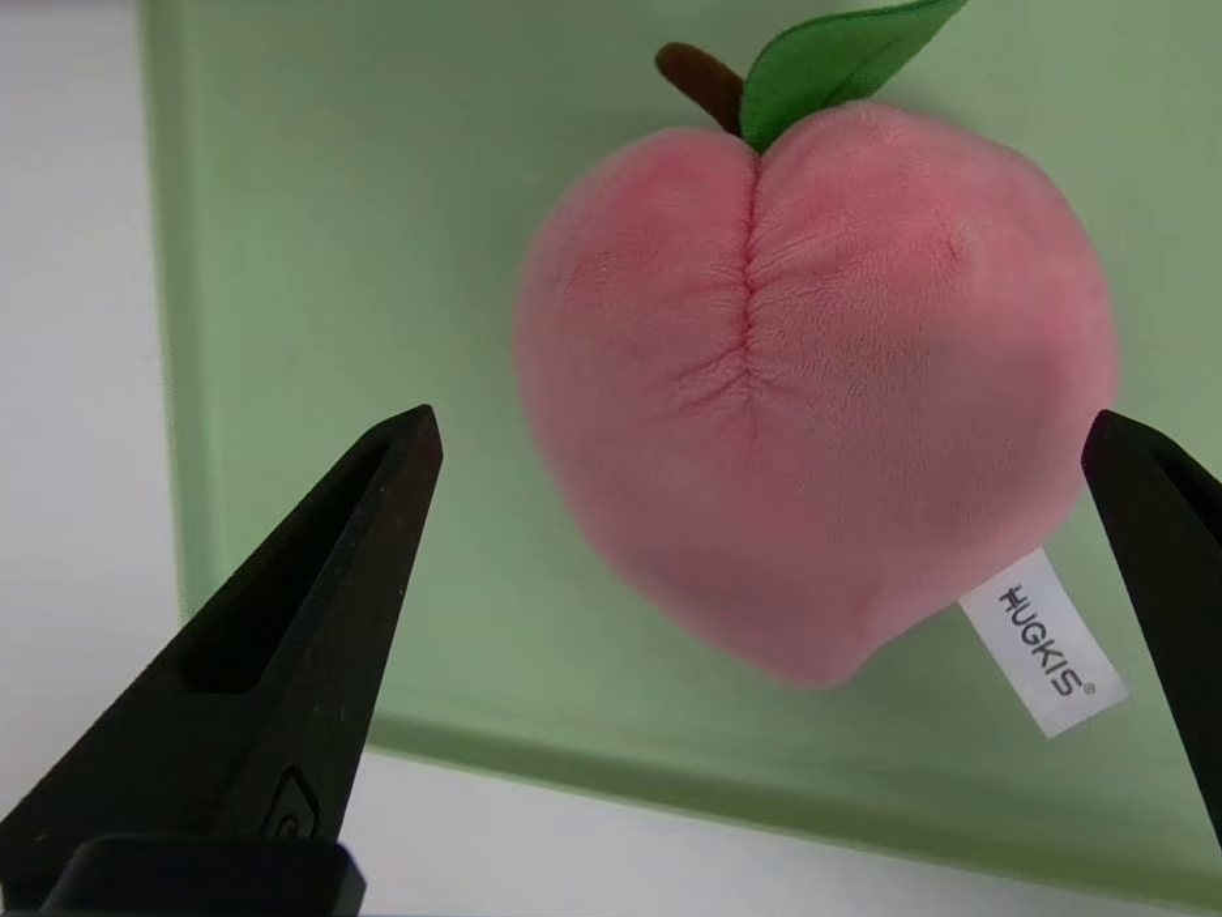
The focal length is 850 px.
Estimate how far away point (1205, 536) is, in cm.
9.0
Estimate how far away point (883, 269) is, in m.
0.141
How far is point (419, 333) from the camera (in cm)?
25.4
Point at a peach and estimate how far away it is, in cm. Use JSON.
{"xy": [810, 393], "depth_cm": 14.9}
